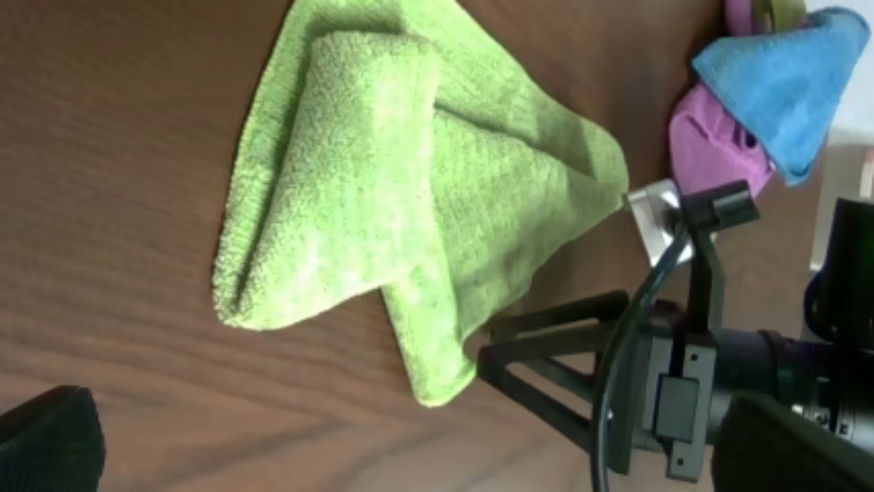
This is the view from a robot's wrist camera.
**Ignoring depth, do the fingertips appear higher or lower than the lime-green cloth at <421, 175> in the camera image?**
lower

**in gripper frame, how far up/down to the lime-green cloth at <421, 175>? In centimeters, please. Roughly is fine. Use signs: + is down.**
5

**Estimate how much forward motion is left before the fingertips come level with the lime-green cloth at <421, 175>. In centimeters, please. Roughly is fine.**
20

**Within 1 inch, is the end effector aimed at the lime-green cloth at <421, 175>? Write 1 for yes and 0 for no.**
0

